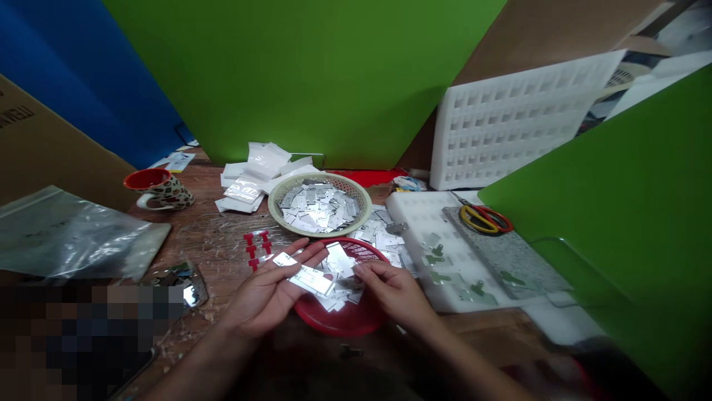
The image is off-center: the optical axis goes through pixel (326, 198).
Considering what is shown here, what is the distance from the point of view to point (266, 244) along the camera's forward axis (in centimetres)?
40.2

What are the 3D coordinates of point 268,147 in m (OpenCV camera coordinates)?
(-0.164, -0.191, 0.493)

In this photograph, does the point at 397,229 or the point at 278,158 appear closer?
the point at 397,229

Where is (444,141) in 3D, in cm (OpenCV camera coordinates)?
(30.0, -19.5, 44.5)

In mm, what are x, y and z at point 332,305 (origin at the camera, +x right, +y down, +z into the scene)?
(11, 260, 324)

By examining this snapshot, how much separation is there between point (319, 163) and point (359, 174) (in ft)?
0.486

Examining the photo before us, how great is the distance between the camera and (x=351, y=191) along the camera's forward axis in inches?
18.50

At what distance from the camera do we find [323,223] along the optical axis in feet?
1.312

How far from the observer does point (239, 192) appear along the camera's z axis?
46.1cm

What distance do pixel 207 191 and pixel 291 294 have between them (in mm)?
443

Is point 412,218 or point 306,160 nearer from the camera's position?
point 412,218

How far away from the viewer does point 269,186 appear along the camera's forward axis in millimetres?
481

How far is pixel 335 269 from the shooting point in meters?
0.362

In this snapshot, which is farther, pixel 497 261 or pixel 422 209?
pixel 422 209

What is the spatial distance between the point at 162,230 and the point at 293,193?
30.8cm

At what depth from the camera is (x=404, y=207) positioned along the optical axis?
0.450 meters

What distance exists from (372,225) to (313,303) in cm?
25.5

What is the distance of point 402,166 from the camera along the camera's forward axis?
0.703m

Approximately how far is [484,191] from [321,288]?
20.47 inches

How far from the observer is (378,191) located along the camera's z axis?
1.863 feet

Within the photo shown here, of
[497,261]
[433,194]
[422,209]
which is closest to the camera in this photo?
[497,261]

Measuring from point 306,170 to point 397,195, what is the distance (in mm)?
278

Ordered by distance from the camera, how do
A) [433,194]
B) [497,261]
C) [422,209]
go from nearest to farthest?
[497,261] < [422,209] < [433,194]
